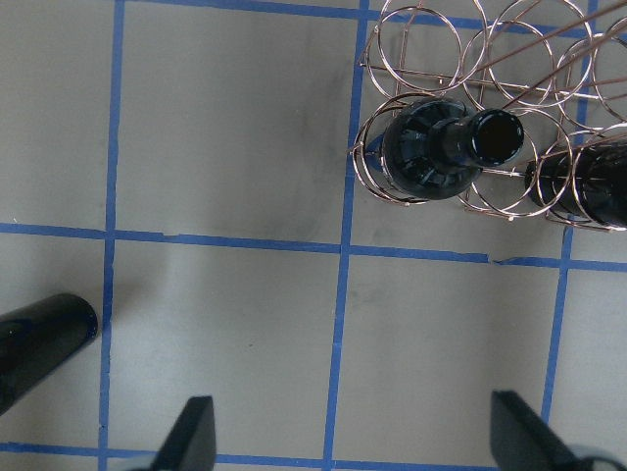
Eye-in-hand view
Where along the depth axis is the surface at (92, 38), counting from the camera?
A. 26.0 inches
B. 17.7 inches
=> B. 17.7 inches
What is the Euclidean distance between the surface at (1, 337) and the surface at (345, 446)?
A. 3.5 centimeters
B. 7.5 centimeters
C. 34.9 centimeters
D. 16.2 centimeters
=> C. 34.9 centimeters
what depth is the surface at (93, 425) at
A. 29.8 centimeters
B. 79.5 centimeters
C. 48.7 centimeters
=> C. 48.7 centimeters
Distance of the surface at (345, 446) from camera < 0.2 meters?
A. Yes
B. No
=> B. No
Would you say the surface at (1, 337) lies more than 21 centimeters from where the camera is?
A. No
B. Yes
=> B. Yes
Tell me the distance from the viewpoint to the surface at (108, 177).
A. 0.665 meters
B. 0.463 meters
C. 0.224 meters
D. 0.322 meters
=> B. 0.463 meters
